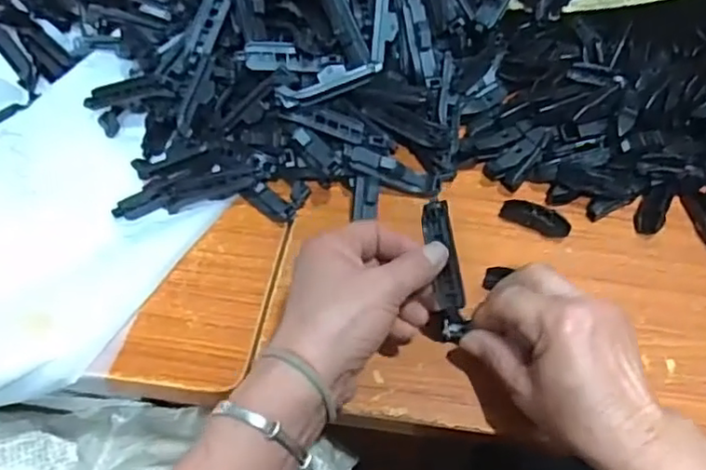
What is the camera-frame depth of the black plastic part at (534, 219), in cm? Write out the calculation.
Edge pixels: (502, 204), (570, 231)
Real span parallel to the image plane ≈ 5.5 cm
Span in pixels = √((570 - 502)² + (231 - 204)²) = 73 px
Focal length ≈ 630 px
Distance = focal length × real span / span in pixels = 630 × 5.5 / 73 = 47.5 cm
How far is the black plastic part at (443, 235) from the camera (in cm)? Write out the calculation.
Edge pixels: (431, 200), (452, 310)
Real span parallel to the image plane ≈ 7.0 cm
Span in pixels = √((452 - 431)² + (310 - 200)²) = 112 px
Distance = focal length × real span / span in pixels = 630 × 7.0 / 112 = 39.4 cm
